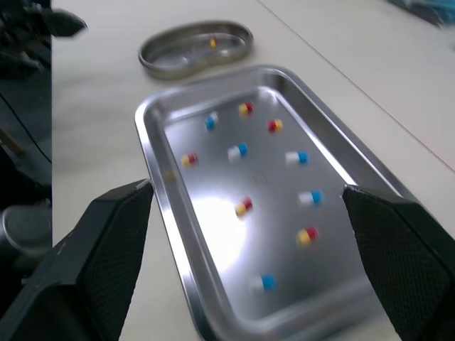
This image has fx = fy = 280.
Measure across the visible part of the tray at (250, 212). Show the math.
Actual size: about 20.5 cm
Endpoints: (169, 236), (389, 172)
Size in the image = sqrt((389 - 169)^2 + (236 - 172)^2) = 229 px
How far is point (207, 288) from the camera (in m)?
0.218
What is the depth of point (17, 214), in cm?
39.7
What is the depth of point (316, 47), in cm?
43.0
